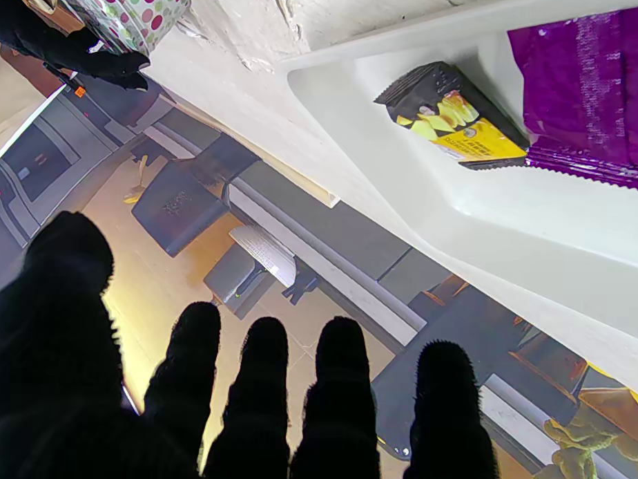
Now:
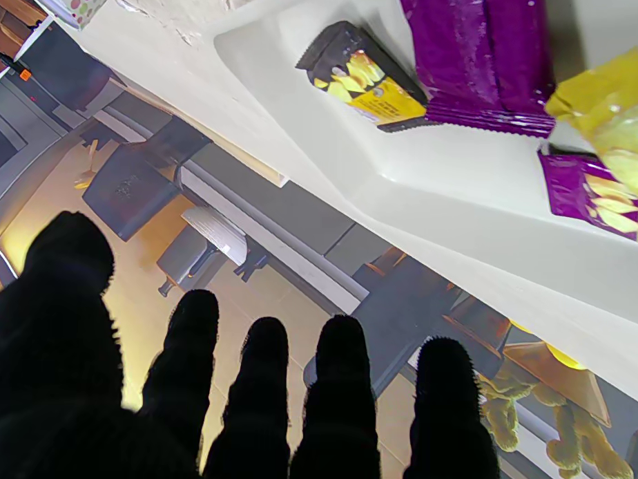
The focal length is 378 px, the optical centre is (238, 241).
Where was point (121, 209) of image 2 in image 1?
[169, 224]
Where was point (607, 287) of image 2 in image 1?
out of view
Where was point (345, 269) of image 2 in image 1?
[400, 296]
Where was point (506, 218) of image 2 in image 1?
[603, 263]
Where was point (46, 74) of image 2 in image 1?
[99, 90]
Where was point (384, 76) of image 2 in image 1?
[479, 116]
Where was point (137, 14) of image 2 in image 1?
[197, 39]
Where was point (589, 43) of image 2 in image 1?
out of view
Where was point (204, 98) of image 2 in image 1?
[257, 118]
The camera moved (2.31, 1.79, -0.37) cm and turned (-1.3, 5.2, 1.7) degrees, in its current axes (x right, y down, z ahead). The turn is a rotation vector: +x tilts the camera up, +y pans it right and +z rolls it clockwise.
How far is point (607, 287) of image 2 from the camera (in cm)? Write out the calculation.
In image 1: out of view, so can't triangulate
Depth by eye ≈ 20.5 cm
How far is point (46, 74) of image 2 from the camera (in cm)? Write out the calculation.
In image 1: (99, 90)
Lens distortion: small
Without the rotation = (99, 90) rotated by (1.3, -5.2, -1.7) degrees = (52, 79)
Shift in x = 52 − 46 = 6 px, too small to triangulate
Depth by eye ≈ 97.2 cm
